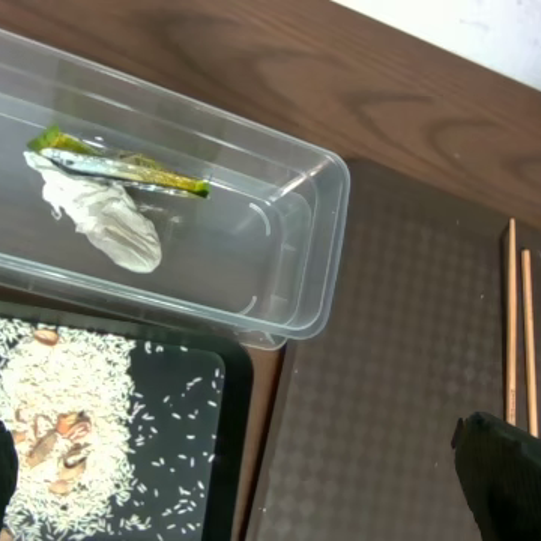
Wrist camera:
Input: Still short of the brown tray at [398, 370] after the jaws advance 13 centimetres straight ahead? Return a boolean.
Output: true
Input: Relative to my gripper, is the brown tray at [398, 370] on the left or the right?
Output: right
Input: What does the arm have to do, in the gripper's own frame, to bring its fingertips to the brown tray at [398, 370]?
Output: 15.2 centimetres right; 20.1 centimetres down; 28.5 centimetres forward
